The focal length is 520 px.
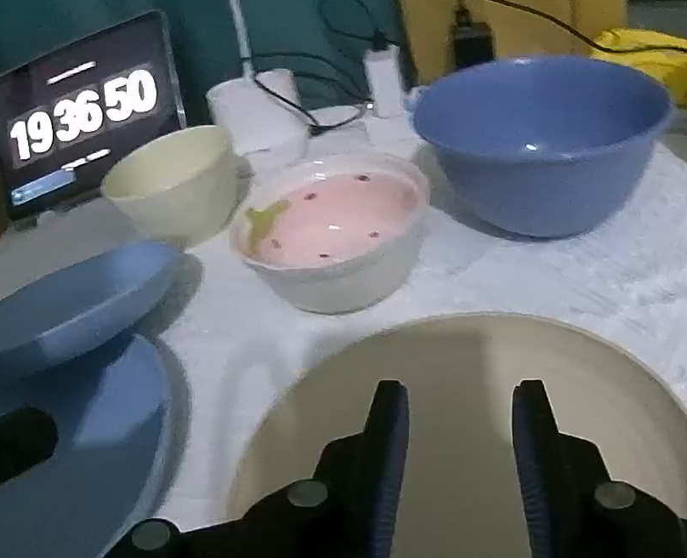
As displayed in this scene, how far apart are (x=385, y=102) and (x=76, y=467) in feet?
1.25

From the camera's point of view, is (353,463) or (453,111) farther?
(453,111)

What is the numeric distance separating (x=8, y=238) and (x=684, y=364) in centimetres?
66.1

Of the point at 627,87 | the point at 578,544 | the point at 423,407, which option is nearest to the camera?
the point at 578,544

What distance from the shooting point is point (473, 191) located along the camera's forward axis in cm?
29.1

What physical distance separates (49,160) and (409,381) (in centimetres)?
48.9

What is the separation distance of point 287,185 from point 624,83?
24.0cm

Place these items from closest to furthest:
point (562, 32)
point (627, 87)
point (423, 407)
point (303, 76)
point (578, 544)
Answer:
point (578, 544) → point (423, 407) → point (627, 87) → point (562, 32) → point (303, 76)

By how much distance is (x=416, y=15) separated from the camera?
1.504 ft

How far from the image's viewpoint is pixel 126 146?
523mm

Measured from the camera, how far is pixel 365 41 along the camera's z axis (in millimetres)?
517

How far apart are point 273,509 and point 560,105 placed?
356mm

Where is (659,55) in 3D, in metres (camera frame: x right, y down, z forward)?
(0.263, -0.194, 0.359)

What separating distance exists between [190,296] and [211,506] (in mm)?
169

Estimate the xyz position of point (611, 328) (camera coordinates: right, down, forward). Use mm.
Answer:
(138, 27, 246)

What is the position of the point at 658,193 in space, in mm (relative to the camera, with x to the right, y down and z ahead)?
(221, -61, 319)

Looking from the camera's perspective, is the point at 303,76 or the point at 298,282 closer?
the point at 298,282

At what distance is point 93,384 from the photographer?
0.31 m

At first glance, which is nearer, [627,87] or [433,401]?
[433,401]

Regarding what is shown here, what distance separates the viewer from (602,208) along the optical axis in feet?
0.89

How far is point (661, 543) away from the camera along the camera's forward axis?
5.7 centimetres

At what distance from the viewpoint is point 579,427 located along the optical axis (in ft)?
0.69

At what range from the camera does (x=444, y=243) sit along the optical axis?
0.34 meters
